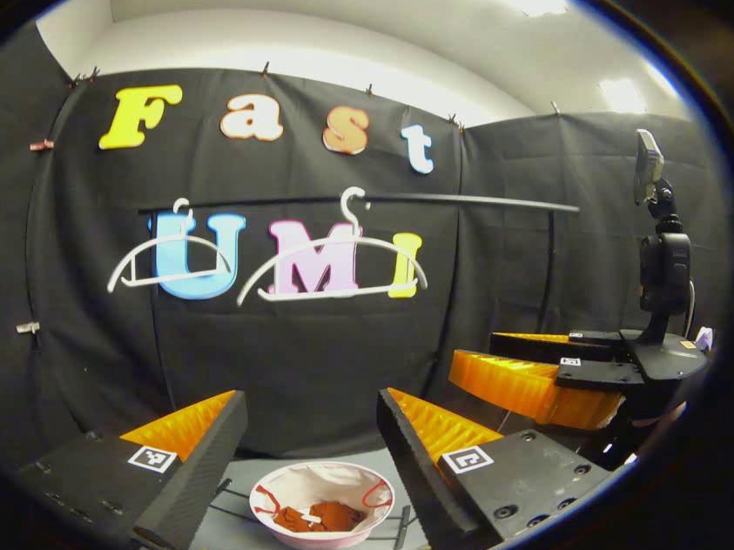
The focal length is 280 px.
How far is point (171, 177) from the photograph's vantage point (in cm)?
68.6

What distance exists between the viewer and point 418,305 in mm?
1122

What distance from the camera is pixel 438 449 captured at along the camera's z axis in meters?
0.086

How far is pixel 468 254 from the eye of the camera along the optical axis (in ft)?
3.837

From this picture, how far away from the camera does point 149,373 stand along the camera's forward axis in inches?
27.17

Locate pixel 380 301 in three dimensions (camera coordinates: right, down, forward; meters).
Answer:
(0.051, 0.113, 1.046)

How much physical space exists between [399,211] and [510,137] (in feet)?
2.331

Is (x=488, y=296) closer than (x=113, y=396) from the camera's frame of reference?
No

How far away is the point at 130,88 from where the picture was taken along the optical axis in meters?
0.516

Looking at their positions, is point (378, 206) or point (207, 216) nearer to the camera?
point (207, 216)

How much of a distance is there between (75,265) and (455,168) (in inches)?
62.65

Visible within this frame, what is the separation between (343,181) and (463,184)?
0.514 meters

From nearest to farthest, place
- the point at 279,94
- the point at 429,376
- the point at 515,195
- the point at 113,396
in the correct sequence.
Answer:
the point at 113,396, the point at 279,94, the point at 515,195, the point at 429,376

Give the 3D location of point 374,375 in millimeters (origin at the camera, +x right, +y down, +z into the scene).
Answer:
(47, 469, 1084)

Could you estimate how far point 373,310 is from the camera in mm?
1042

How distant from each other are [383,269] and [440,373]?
1.951 ft

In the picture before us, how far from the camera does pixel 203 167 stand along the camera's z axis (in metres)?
0.740
